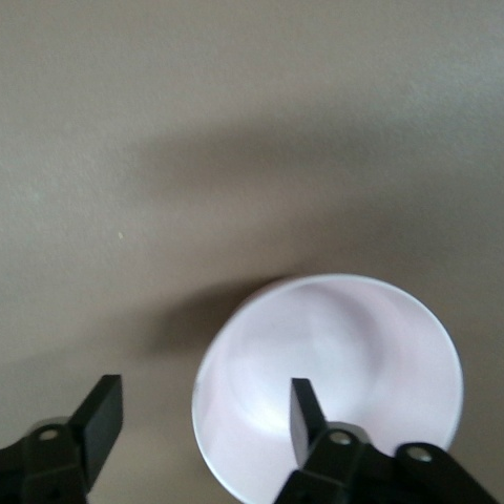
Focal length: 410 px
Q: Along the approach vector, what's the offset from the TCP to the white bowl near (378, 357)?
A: 4.0 centimeters.
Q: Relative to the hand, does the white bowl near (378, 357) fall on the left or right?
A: Right.
